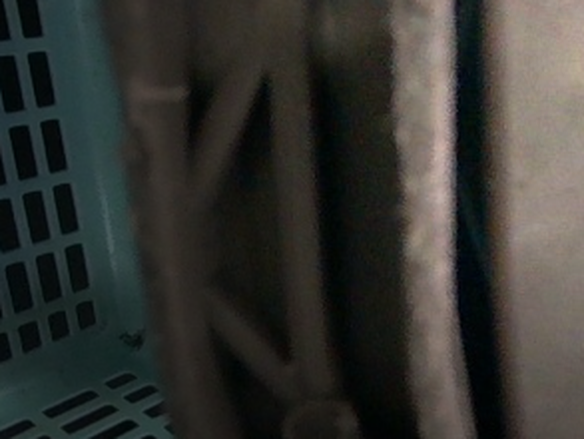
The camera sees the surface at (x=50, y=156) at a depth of 0.34 m.
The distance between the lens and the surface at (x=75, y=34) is 0.33 m.
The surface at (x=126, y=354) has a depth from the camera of 0.37 m.
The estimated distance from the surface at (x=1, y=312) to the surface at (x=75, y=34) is 0.12 m.
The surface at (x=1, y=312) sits 0.33 m from the camera.
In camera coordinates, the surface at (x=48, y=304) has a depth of 0.35 m.
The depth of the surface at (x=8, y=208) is 0.33 m.
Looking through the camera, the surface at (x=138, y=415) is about 0.33 m away.
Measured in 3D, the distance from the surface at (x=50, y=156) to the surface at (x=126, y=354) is 0.10 m.
